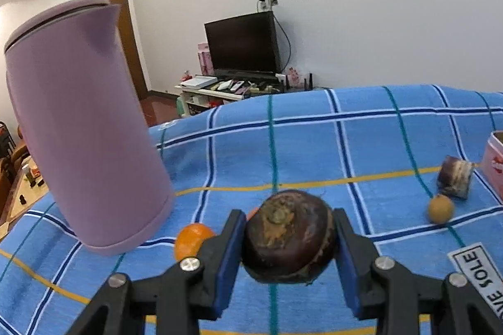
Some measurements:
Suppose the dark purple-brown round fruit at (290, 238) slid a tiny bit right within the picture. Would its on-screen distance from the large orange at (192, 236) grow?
yes

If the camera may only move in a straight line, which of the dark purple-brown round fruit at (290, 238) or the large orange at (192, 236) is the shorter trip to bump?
the dark purple-brown round fruit

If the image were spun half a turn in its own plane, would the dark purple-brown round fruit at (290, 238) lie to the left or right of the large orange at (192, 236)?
left

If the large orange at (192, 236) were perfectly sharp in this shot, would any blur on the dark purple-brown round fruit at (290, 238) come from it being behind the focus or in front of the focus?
in front of the focus

